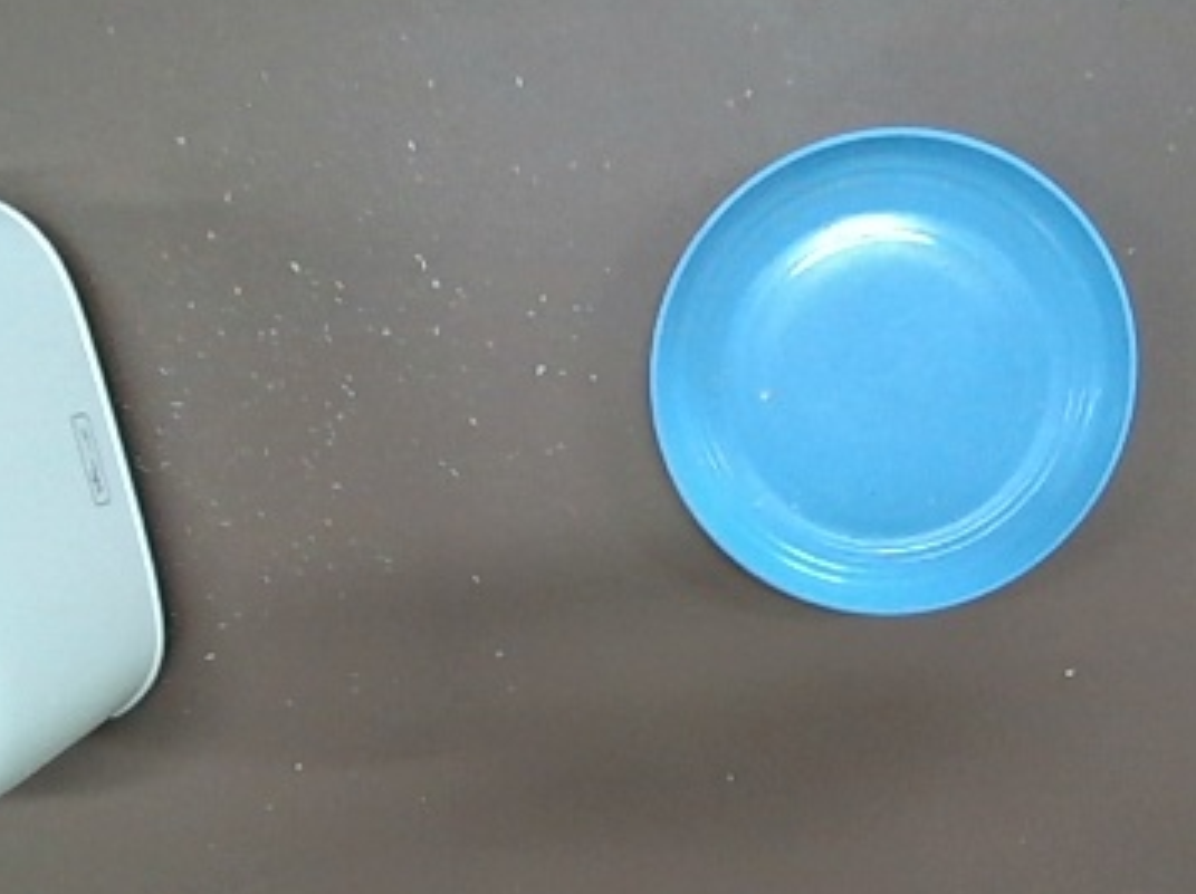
Width-wise, the blue plate seen at (x=899, y=369) comes in at 197 mm.
The camera sees the blue plate seen at (x=899, y=369) at a depth of 545 mm.
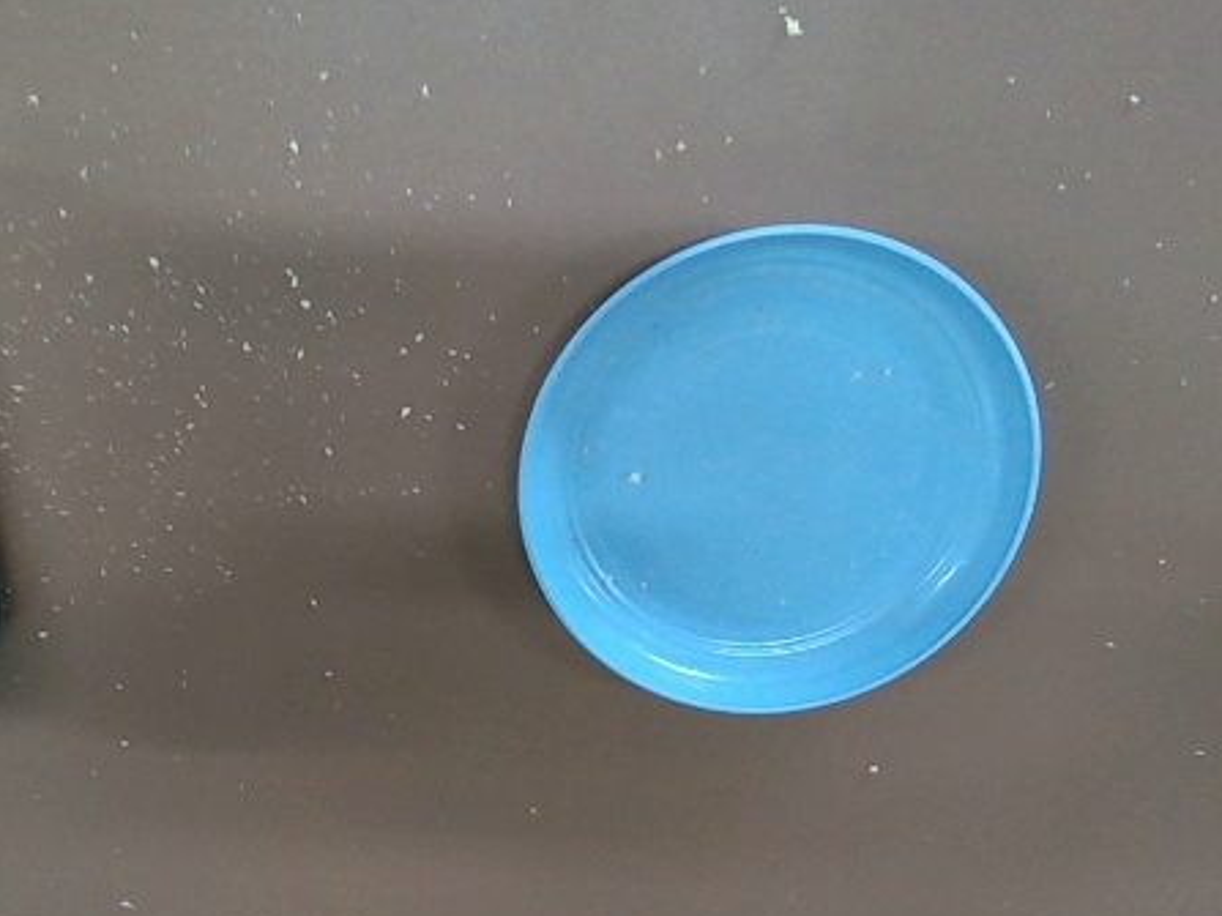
The camera sees the blue plate seen at (x=780, y=468) at a depth of 422 mm.
